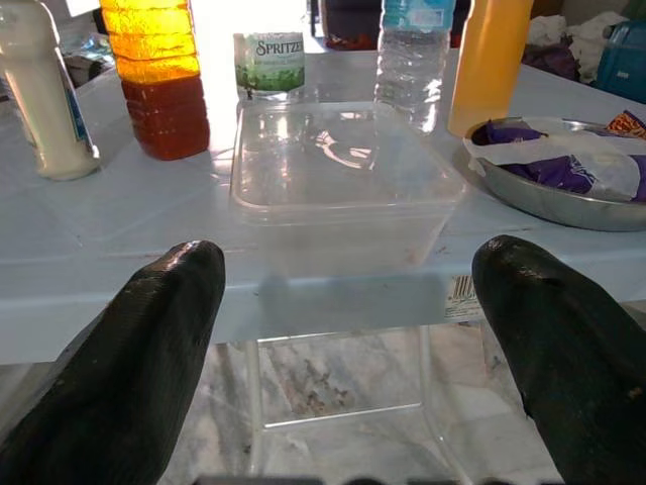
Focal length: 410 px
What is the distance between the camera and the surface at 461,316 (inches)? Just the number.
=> 9.9
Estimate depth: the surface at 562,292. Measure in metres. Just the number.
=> 0.071
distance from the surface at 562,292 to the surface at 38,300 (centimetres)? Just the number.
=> 23.2
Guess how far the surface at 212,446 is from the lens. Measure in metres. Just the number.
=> 0.902
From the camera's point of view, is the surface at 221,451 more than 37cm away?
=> yes
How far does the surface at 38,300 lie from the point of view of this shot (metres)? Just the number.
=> 0.207
